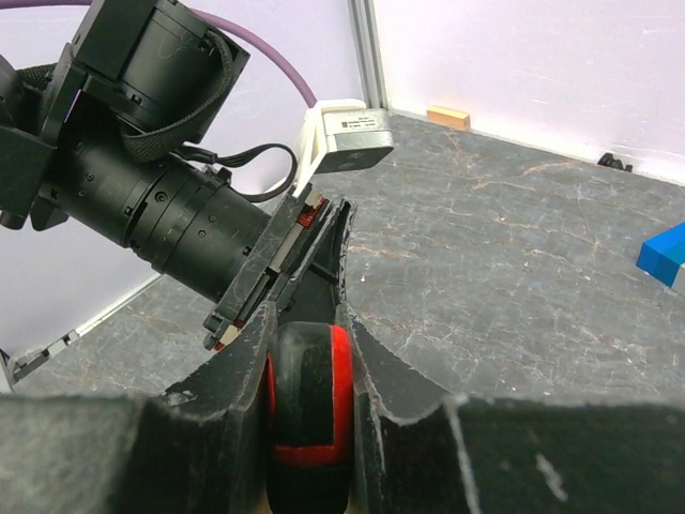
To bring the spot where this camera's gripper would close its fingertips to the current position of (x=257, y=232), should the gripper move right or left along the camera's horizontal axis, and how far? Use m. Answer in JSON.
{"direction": "left", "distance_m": 0.032}

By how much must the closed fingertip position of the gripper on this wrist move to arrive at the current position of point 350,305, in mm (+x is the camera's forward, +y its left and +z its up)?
(372, -19, -37)

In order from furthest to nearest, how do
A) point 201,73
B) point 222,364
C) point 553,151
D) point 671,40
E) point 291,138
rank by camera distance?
point 291,138, point 553,151, point 671,40, point 201,73, point 222,364

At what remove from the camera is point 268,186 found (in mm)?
790

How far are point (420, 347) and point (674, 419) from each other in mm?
438

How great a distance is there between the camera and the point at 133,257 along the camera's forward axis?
668 millimetres

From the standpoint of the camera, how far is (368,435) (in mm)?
72

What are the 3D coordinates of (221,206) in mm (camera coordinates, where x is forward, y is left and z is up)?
(228, 61, 25)

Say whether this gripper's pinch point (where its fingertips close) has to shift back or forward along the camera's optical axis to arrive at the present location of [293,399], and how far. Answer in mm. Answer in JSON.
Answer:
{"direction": "back", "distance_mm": 53}

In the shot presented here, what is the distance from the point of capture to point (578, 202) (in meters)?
0.568

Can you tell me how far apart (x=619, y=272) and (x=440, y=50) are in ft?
1.399

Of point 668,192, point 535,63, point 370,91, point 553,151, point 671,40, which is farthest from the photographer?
point 370,91

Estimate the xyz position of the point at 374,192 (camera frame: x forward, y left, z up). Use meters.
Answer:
(0.665, -0.044, 0.092)

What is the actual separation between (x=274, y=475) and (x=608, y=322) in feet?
1.429

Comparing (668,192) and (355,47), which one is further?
(355,47)

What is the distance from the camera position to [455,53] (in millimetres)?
700

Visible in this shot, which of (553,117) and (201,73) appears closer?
(201,73)

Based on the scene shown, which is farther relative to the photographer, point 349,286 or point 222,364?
point 349,286

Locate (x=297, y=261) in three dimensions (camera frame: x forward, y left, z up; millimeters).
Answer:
(230, 23, -2)

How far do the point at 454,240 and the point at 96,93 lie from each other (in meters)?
0.443

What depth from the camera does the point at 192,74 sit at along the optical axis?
0.203 meters

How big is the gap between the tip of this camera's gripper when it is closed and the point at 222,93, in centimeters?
12.2

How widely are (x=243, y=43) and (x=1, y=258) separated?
43.1cm

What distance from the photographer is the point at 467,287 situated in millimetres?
507

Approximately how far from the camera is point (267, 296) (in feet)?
0.728

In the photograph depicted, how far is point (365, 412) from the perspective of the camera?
0.077 meters

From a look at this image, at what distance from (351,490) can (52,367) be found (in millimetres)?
572
